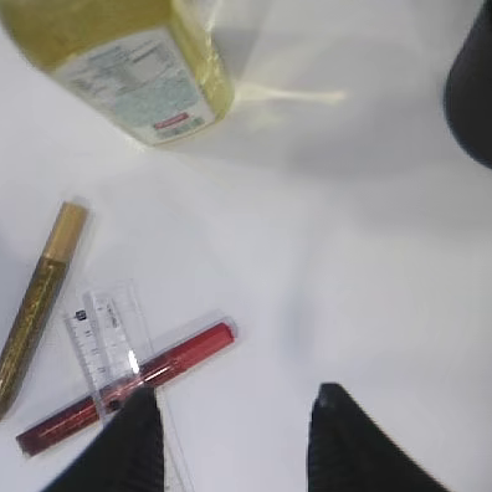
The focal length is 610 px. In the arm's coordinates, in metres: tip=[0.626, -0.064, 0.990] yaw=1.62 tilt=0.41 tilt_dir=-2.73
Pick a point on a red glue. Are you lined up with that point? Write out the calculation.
Red glue: pixel (196, 348)
Where the gripper would land: (283, 305)
Offset right in the image ≈ -0.044 m
Offset up in the image ≈ -0.021 m
Image right, in the arm's axes = (cos(yaw), sin(yaw)) = (cos(1.62), sin(1.62)) = (-0.049, 0.999)
Image up, in the arm's axes = (-sin(yaw), cos(yaw)) = (-0.999, -0.049)
Move = offset right · image right + offset up · image up = -0.044 · (-0.049, 0.999) + (-0.021) · (-0.999, -0.049) = (0.023, -0.043) m
Target = tip + move = (0.626, -0.064) + (0.023, -0.043) = (0.649, -0.107) m
Distance to move = √(0.023² + (-0.043)²) = 0.049 m
Lined up (within 0.02 m)? 0.049 ≥ 0.02, so no
